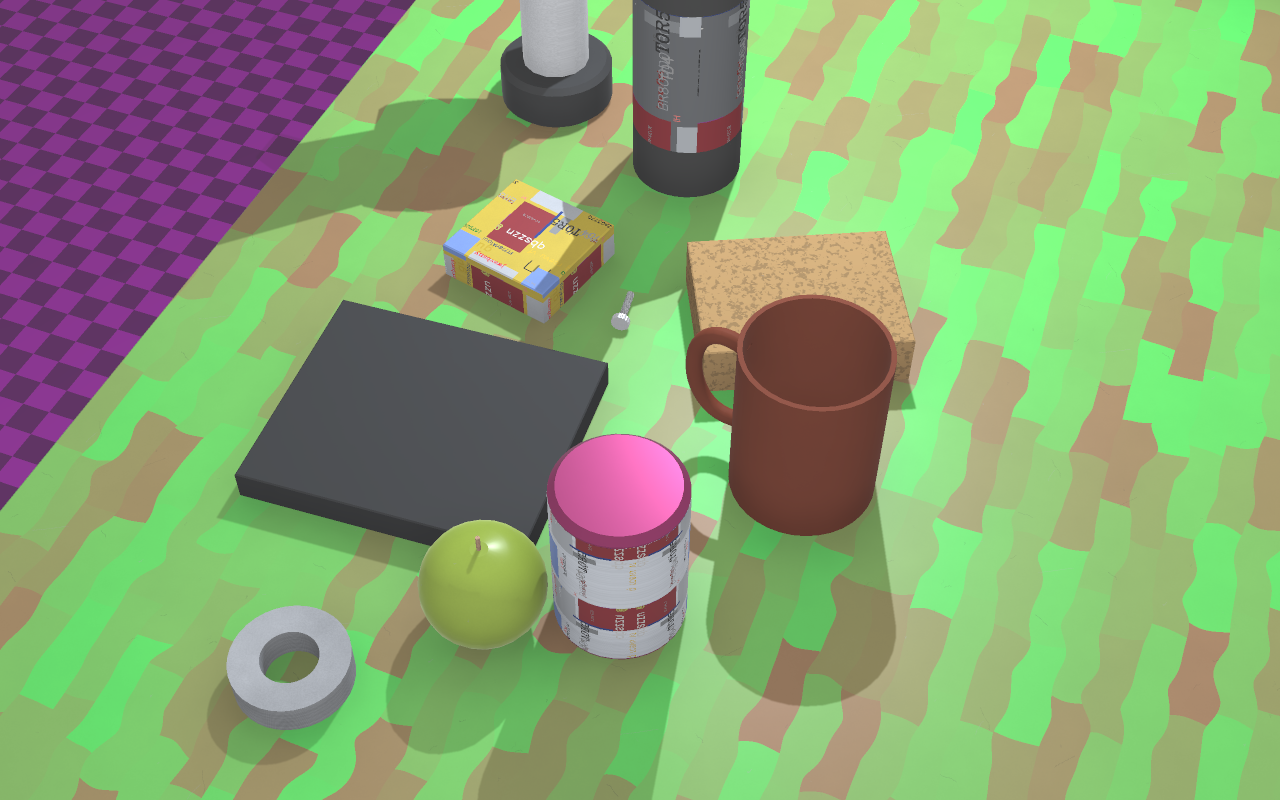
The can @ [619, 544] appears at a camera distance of 0.812 m.
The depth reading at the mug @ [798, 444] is 0.889 m.
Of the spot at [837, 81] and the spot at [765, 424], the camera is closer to the spot at [765, 424].
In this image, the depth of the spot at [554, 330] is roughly 1.057 m.
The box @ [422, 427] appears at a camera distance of 0.976 m.
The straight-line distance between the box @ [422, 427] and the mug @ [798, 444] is 0.232 m.
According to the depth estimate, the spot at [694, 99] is 1.078 m from the camera.
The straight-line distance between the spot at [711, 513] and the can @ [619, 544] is 0.156 m.
